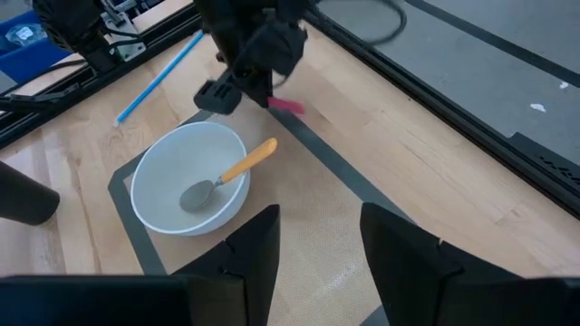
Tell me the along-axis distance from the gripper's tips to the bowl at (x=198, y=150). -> 29.2 centimetres
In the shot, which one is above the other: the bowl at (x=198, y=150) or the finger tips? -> the bowl at (x=198, y=150)
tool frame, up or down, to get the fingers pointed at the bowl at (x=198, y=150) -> down
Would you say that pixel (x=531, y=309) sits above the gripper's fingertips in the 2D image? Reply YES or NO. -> NO
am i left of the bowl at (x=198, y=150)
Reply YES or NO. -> NO
